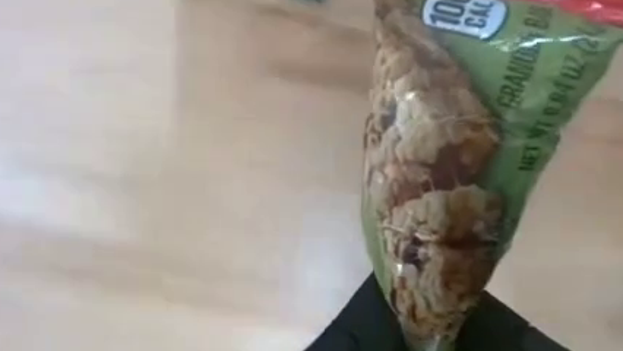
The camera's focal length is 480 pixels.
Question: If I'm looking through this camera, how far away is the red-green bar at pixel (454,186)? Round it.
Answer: 7 centimeters

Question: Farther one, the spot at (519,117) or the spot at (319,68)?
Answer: the spot at (319,68)

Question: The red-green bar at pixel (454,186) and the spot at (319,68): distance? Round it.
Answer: 8 centimeters

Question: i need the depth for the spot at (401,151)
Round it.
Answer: 7 centimeters

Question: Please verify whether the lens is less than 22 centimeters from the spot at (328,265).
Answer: yes

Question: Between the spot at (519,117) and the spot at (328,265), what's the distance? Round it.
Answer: 12 centimeters

